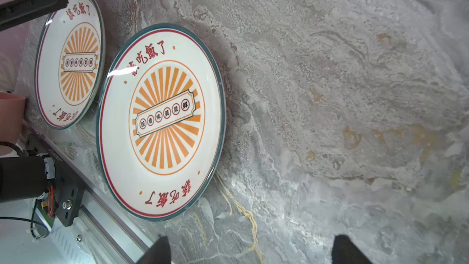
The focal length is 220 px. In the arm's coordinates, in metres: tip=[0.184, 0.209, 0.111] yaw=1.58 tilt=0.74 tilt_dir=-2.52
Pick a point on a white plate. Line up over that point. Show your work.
White plate: pixel (161, 123)
Where the gripper would land: (304, 200)
Offset right in the picture ≈ -0.164 m
Offset up in the picture ≈ 0.069 m
Picture right, in the arm's axes = (cos(yaw), sin(yaw)) = (cos(1.58), sin(1.58)) = (-0.009, 1.000)
Picture up, in the arm's axes = (-sin(yaw), cos(yaw)) = (-1.000, -0.009)
Move = offset right × picture right + offset up × picture up = -0.164 × (-0.009, 1.000) + 0.069 × (-1.000, -0.009) = (-0.068, -0.165) m
Target = tip + move = (0.184, 0.209) + (-0.068, -0.165) = (0.116, 0.044) m
Distance to move = √((-0.068)² + (-0.165)²) = 0.178 m
Lined up to begin with (within 0.02 m)? 0.178 ≥ 0.02, so no
